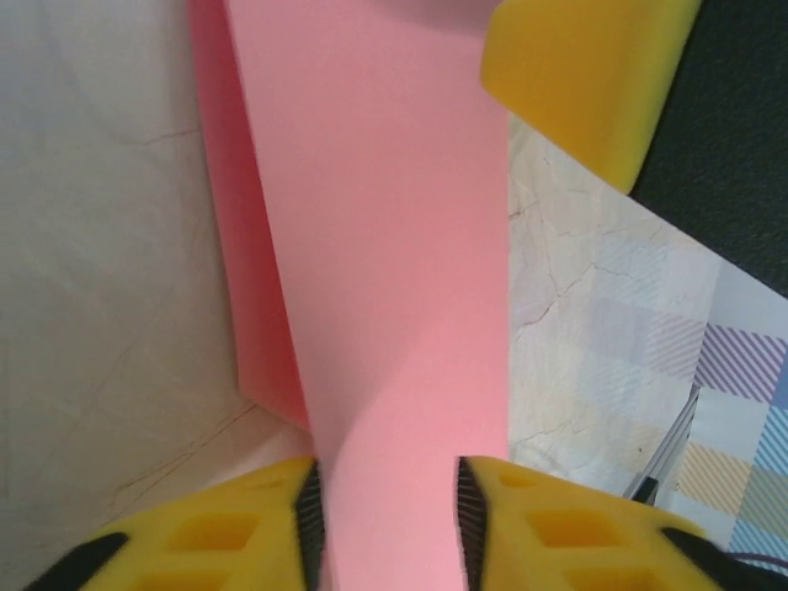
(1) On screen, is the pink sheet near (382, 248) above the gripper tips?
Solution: Yes.
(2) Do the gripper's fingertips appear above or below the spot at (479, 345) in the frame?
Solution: The gripper's fingertips appear below the spot at (479, 345) in the frame.
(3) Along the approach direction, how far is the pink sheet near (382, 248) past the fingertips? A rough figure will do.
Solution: About 4 cm, forward only.
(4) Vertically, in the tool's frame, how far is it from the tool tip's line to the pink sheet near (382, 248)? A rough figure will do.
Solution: 3 cm up relative to the gripper axis.
